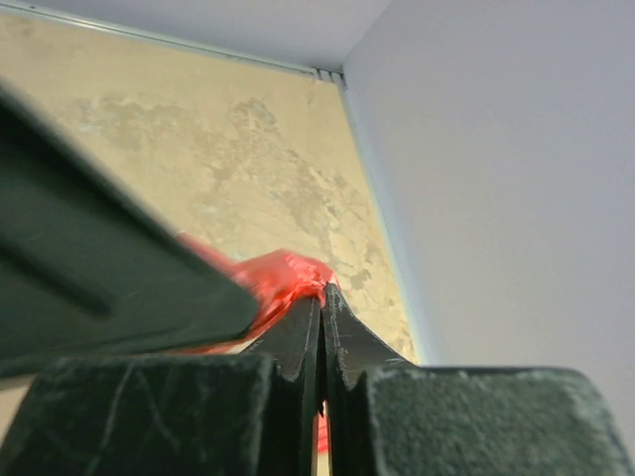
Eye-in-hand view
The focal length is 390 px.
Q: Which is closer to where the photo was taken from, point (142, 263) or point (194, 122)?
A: point (142, 263)
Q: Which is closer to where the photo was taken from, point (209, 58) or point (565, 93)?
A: point (565, 93)
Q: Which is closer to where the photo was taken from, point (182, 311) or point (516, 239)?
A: point (182, 311)
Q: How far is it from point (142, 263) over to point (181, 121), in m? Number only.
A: 0.528
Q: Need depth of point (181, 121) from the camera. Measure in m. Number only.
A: 0.563
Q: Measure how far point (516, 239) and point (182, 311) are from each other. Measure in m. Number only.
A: 0.546
